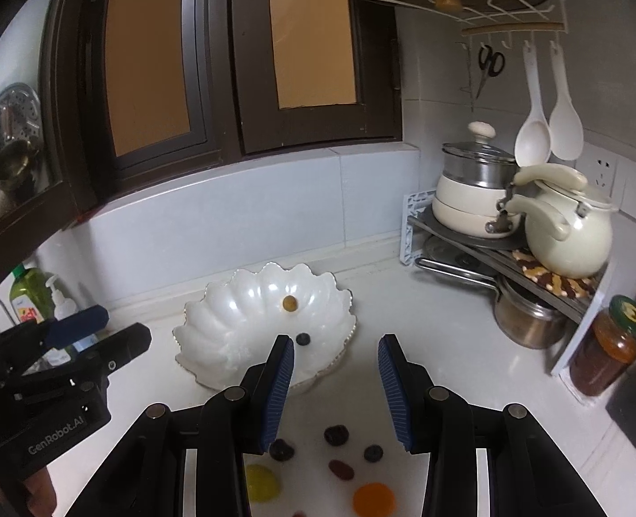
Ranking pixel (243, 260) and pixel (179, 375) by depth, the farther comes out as pixel (243, 260).
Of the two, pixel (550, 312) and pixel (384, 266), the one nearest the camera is pixel (550, 312).
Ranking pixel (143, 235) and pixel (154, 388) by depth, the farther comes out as pixel (143, 235).
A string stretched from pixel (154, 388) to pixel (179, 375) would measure five centimetres.
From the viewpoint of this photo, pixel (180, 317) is fifty-one centimetres away.
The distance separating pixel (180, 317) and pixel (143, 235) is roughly eighteen centimetres.
